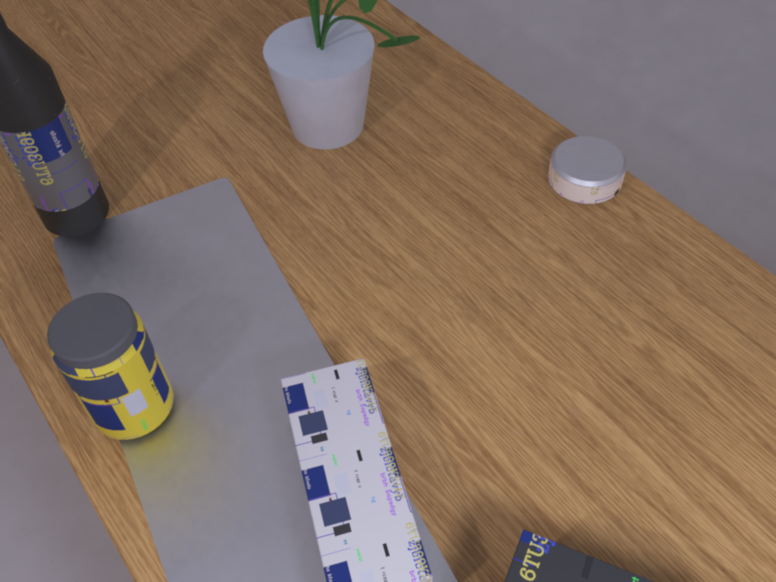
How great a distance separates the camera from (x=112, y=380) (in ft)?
2.201

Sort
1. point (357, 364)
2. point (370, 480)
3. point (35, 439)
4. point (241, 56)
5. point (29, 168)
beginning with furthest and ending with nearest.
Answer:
point (35, 439) → point (241, 56) → point (29, 168) → point (357, 364) → point (370, 480)

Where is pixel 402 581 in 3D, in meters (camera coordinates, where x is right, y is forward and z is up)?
(0.010, 0.589, -0.212)

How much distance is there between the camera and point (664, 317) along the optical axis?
0.818 meters

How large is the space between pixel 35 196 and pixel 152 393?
0.299 meters

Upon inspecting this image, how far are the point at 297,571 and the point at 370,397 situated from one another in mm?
155

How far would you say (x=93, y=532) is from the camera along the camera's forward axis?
143.3 cm

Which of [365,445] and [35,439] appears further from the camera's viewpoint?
[35,439]

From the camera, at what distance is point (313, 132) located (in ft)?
3.192

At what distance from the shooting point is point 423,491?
708 mm

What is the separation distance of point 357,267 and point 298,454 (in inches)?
10.69

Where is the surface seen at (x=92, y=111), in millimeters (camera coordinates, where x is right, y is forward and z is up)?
(-387, 1060, 235)

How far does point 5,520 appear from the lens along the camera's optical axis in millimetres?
1452

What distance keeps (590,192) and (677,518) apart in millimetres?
374

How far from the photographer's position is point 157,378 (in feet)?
2.366

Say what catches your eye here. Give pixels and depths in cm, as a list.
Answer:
- can (586, 170): 90.7 cm

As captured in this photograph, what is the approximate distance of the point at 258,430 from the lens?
2.459 ft

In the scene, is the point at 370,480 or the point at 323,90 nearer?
the point at 370,480
